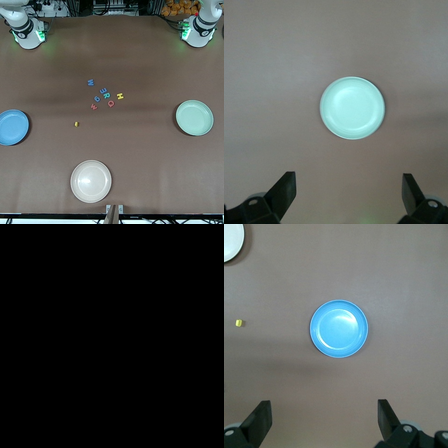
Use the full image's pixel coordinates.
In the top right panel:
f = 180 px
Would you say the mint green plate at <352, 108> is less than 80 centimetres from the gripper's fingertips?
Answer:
Yes.
